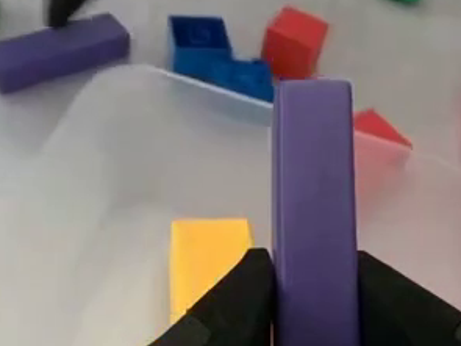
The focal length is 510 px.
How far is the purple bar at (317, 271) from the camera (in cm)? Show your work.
Real size: about 1.4 cm
Edges: (274, 273), (357, 271)
Size in pixels = sqrt((357 - 274)^2 + (273 - 271)^2) = 83 px
Distance = focal length * real size / size in pixels = 510 * 1.4 / 83 = 8.6 cm
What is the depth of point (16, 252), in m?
0.20
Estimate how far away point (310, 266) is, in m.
0.09
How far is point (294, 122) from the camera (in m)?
0.09
